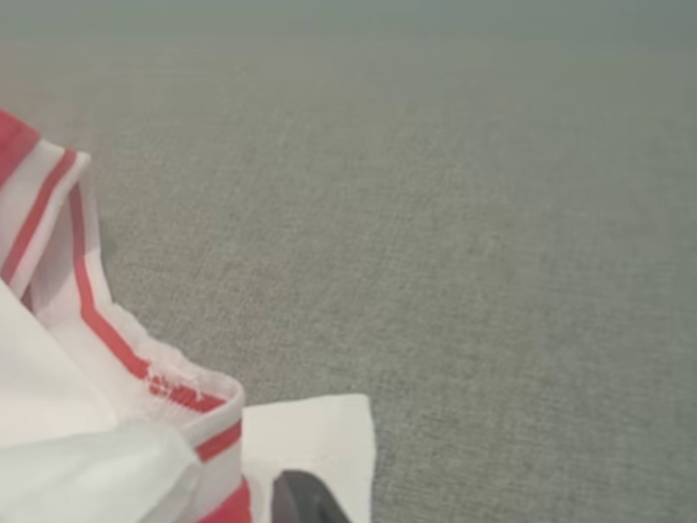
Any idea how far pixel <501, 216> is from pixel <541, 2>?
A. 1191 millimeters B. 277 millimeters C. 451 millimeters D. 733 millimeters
C

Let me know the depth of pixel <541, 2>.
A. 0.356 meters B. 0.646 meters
B

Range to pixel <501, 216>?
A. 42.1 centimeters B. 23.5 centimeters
B

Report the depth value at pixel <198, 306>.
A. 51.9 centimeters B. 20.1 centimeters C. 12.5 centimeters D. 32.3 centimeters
B

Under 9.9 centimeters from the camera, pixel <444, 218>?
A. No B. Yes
A

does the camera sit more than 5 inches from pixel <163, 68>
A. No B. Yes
B

